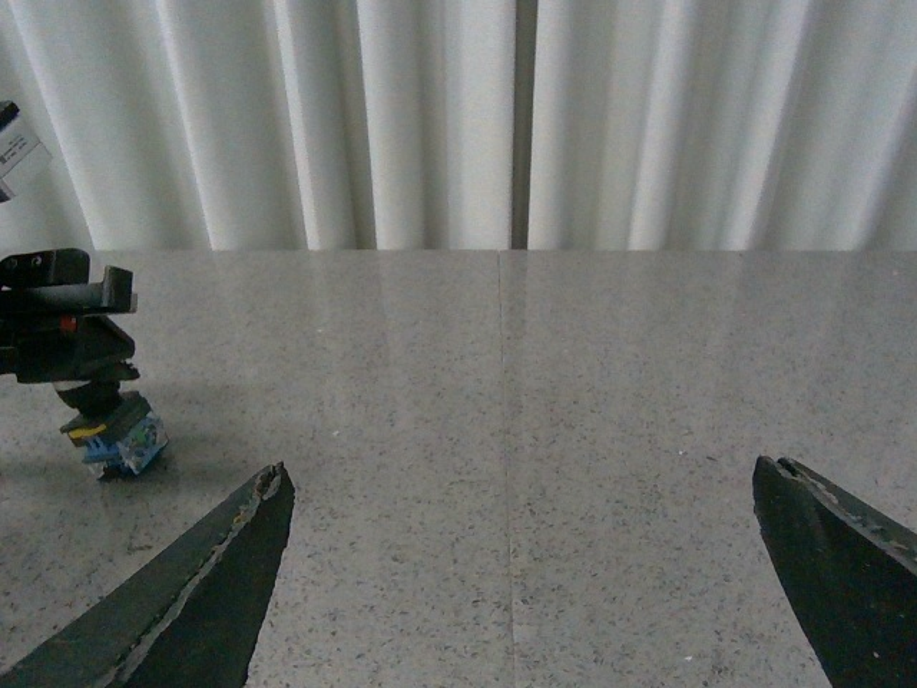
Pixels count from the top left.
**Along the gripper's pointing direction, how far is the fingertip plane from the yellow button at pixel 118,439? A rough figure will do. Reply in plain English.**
Estimated 7 in.

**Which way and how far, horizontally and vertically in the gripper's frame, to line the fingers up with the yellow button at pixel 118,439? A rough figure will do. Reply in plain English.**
Shift 8 in to the left and 5 in down.

